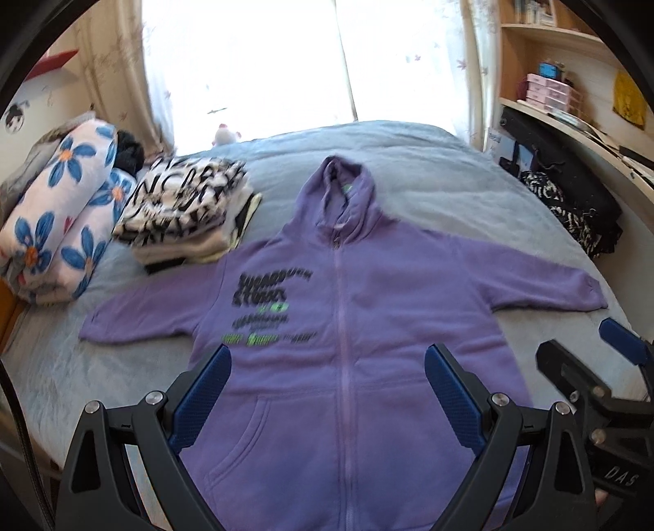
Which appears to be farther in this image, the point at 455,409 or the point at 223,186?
the point at 223,186

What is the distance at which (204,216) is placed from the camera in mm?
443

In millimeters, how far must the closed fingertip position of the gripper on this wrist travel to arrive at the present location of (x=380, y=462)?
193

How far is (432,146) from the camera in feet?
2.730

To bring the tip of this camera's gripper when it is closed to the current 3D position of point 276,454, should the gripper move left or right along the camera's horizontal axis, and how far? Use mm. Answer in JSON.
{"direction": "left", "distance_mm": 56}

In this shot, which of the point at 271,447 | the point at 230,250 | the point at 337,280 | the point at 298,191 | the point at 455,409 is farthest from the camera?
the point at 298,191

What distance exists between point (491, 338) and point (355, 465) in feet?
0.840

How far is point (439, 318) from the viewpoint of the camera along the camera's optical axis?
1.139 feet

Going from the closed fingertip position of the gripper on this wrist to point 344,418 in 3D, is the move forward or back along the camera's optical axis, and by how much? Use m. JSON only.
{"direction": "forward", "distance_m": 0.129}

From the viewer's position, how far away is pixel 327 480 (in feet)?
0.666

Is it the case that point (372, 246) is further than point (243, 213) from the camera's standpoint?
No

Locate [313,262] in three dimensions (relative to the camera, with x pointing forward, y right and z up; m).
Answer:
(0.460, -0.023, 0.027)

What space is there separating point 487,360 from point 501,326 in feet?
0.262

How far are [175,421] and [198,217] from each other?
46.2 cm

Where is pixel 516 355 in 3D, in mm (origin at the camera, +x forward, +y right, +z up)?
(287, 287, -117)

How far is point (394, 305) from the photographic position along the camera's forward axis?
37.7 centimetres

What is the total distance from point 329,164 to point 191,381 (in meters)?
0.643

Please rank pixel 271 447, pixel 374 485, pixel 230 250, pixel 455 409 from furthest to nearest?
pixel 230 250
pixel 271 447
pixel 374 485
pixel 455 409

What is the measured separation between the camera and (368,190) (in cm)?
53.9

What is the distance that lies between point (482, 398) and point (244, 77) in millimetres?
1470

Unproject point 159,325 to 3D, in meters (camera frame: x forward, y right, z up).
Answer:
(0.380, -0.302, -0.087)

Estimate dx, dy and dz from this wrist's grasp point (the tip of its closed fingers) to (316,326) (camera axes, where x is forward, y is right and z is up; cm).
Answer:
(23.5, -1.3, -3.7)

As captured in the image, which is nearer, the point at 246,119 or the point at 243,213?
the point at 243,213

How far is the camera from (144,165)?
98.3 centimetres

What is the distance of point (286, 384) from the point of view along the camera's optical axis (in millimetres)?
300

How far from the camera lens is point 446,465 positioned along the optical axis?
7.61 inches

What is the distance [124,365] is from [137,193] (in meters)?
0.401
